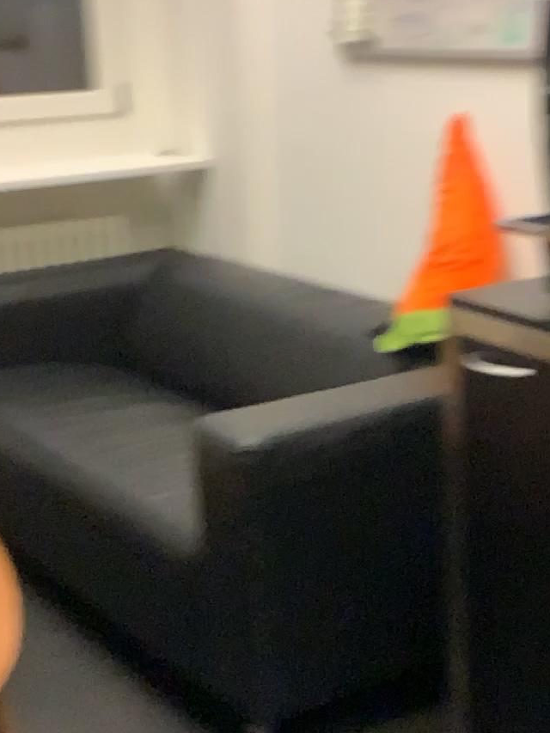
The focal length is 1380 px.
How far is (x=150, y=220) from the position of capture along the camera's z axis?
4186mm

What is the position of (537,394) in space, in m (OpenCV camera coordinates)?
(0.39, 0.04, 2.05)

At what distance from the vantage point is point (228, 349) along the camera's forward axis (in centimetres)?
339

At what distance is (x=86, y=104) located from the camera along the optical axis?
425 cm

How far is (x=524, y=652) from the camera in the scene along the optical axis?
85.0 inches

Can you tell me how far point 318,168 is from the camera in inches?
139

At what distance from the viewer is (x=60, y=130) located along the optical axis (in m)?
4.21

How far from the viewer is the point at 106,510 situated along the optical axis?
263 cm

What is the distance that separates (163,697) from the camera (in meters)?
2.80

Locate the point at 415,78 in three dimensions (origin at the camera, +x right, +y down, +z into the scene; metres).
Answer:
(0.33, -0.69, 3.27)

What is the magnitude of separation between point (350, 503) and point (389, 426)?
153 mm

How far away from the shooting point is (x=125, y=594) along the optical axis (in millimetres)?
2931

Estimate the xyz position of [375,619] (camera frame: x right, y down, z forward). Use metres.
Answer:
(0.18, 0.45, 2.47)
